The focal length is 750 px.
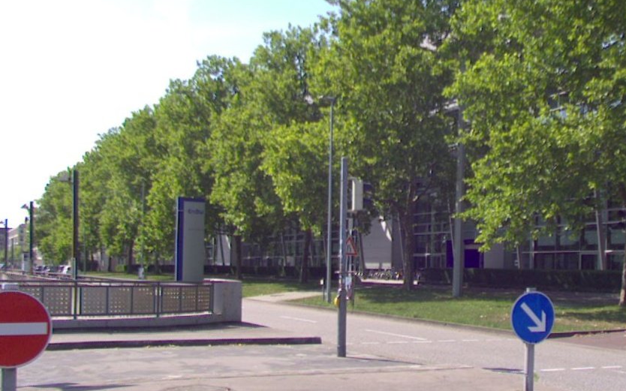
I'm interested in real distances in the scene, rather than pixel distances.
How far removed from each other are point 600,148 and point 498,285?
2097 cm

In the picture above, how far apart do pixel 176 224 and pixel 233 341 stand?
4351 cm

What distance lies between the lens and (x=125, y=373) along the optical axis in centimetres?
1081

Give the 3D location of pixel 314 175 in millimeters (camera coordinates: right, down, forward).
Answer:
(122, -878, 35256)

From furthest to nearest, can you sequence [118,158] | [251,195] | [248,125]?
[118,158] > [248,125] > [251,195]

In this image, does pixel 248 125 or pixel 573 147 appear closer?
pixel 573 147

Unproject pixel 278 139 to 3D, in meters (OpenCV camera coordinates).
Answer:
(-1.58, -2.66, 37.70)

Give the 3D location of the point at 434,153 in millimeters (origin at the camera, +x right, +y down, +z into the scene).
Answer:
(5696, -1894, 34637)

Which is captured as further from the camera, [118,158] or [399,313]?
[118,158]

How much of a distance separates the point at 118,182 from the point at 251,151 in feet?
102

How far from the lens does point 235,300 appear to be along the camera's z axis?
1895 cm

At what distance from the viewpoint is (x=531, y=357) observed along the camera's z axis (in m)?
14.4

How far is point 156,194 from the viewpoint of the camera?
58.3 metres

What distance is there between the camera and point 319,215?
40979 mm

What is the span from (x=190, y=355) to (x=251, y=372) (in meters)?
2.61

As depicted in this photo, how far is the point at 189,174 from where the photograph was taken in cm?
5817

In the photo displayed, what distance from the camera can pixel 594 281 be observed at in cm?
3597

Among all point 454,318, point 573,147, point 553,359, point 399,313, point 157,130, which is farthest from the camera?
point 157,130

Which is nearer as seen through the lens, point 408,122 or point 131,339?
point 131,339

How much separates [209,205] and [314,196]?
23.9m

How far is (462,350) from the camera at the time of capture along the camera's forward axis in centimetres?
1577

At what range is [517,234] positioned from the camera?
2486cm

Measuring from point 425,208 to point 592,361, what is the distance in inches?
1201
